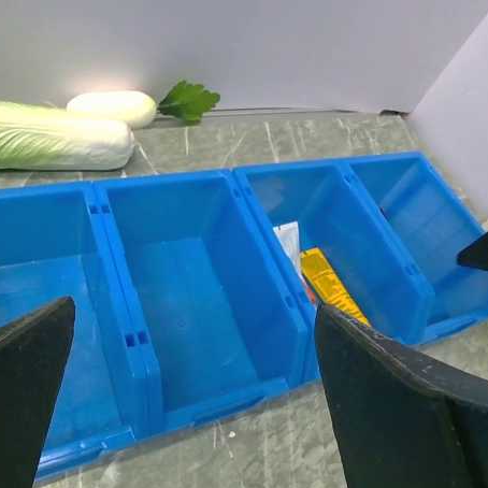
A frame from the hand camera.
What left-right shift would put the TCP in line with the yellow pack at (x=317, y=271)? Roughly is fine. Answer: 14 cm right
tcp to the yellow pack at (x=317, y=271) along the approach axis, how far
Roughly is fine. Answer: 26 cm
